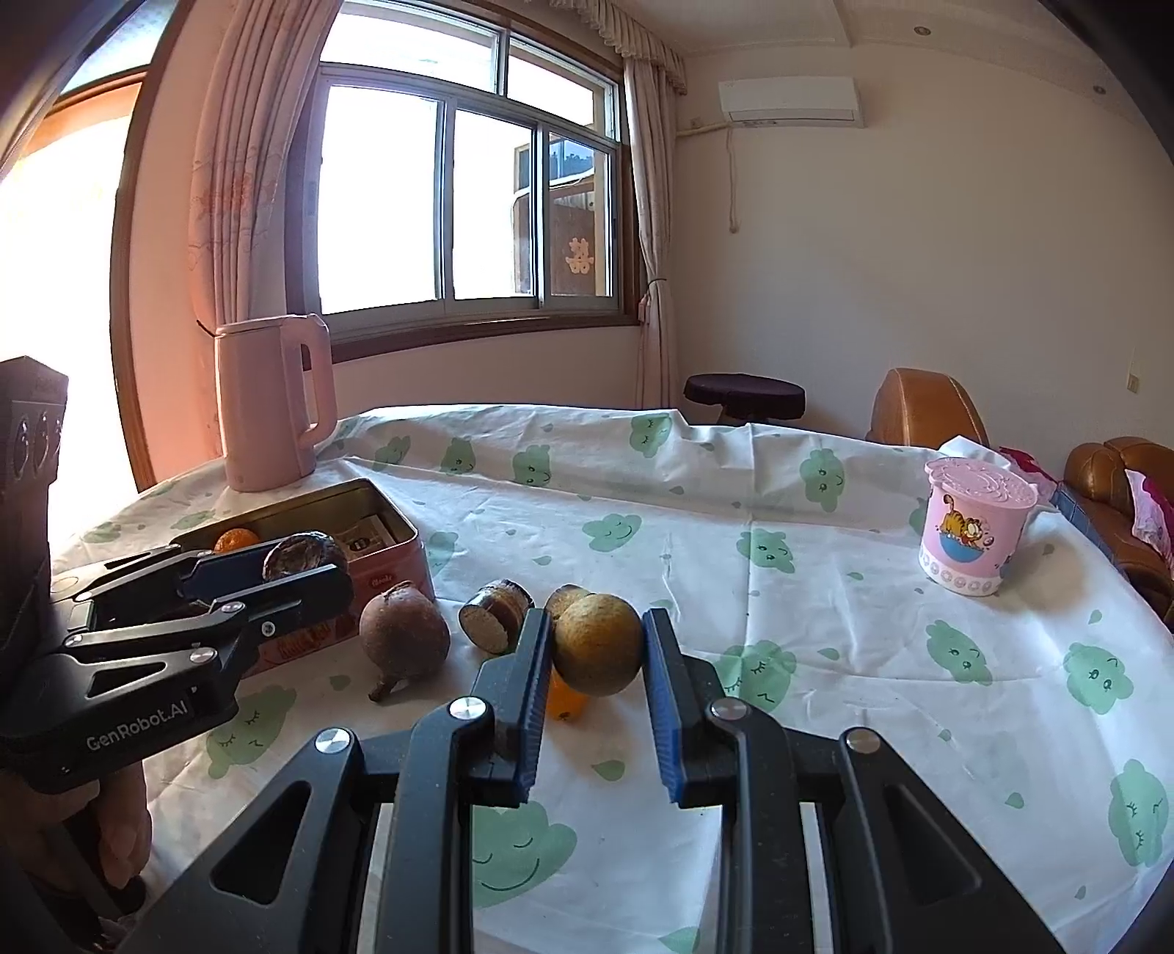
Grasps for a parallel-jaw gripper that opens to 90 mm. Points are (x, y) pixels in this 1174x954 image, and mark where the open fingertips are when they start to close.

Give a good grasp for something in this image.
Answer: [[359, 669], [464, 642]]

